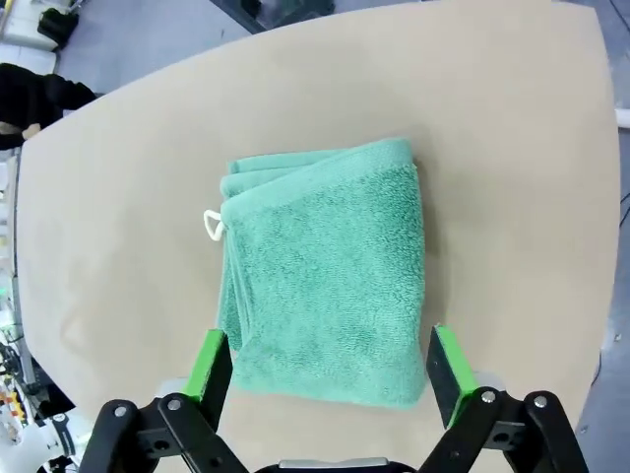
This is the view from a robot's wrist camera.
Question: How far is pixel (317, 339) from me, looking through this camera, in inches? Digits only.
Answer: 10.0

Question: How much distance separates the camera from the mint towel near (330, 286), in inches? Digits only.
Answer: 9.9

Question: pixel (65, 260) or pixel (270, 248) nearer to camera
Answer: pixel (270, 248)

Question: Does pixel (88, 171) lie farther from the camera than pixel (552, 224)?
Answer: yep

Question: Say which is nearer to the lens: pixel (511, 92) or pixel (284, 62).
Answer: pixel (511, 92)

Question: Estimate the distance that separates the mint towel near (330, 286) and pixel (317, 339). [inches] Digits only.
Answer: 1.6

Question: I need the actual distance from pixel (511, 92) to pixel (270, 248), not the on-screen one. [inches] Digits only.
Answer: 8.6

